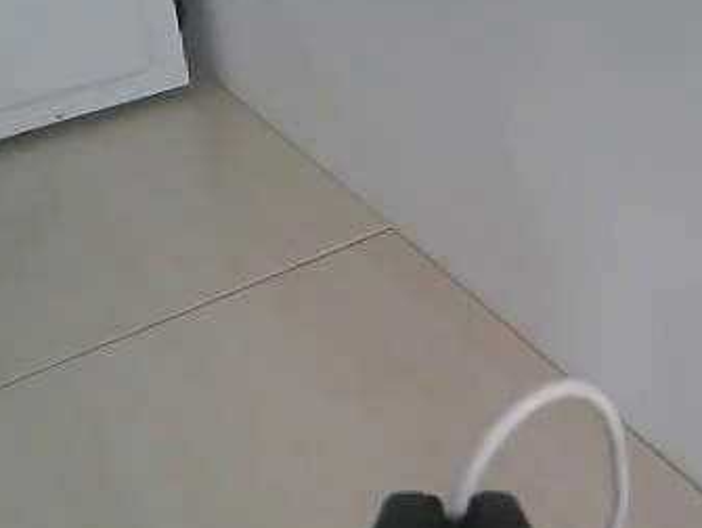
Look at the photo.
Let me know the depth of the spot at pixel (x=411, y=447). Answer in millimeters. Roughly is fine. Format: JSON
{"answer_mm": 777}
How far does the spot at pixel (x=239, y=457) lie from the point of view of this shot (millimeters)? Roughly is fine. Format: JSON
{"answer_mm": 786}
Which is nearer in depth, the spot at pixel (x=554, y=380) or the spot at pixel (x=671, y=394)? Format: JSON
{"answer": "spot at pixel (x=671, y=394)"}
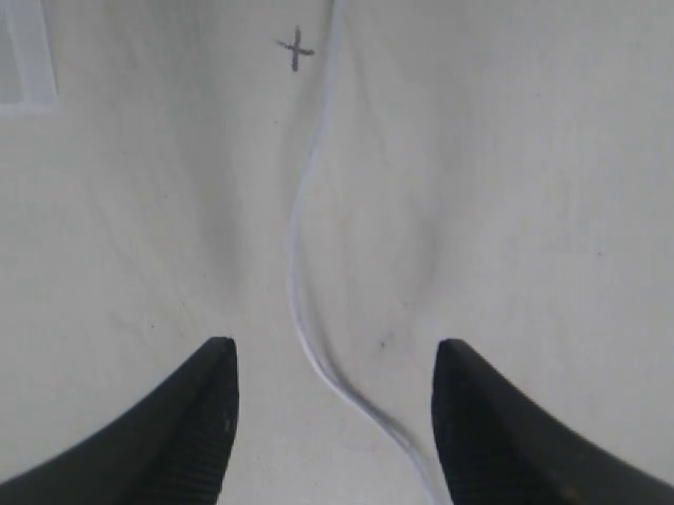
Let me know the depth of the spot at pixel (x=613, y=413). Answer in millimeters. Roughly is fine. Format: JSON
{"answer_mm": 143}
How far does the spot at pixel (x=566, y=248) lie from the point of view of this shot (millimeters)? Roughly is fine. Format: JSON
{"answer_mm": 136}
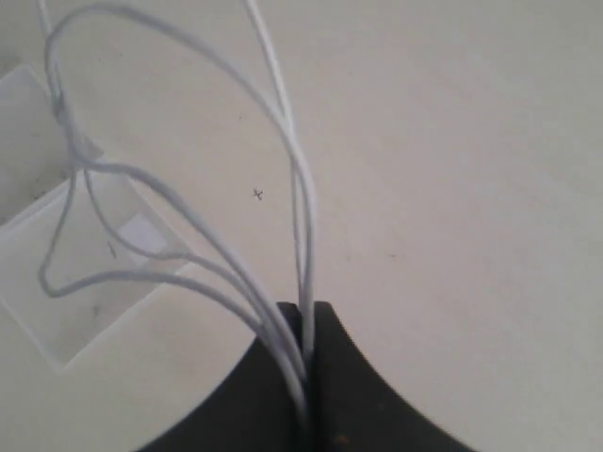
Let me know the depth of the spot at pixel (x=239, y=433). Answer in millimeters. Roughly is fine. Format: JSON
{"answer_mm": 64}
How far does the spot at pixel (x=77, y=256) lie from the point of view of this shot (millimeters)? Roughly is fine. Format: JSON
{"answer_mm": 312}
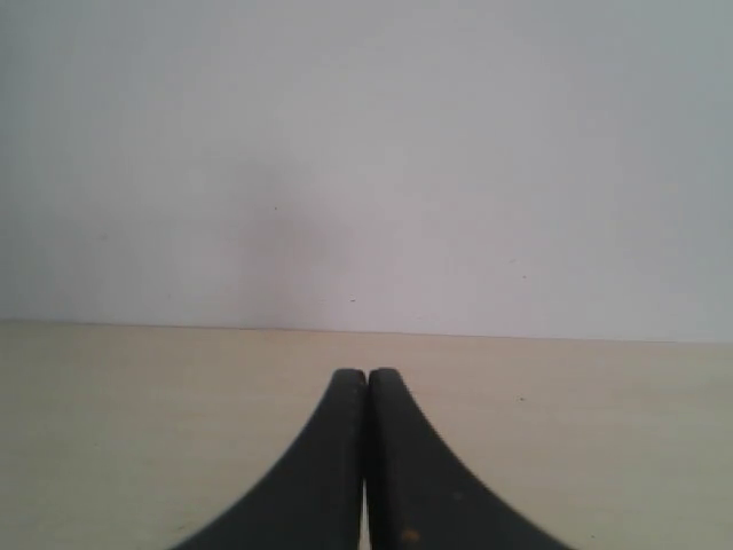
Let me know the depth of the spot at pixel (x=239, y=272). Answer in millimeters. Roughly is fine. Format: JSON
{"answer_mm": 720}
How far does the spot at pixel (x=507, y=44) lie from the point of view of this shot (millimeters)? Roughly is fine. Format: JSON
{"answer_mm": 591}
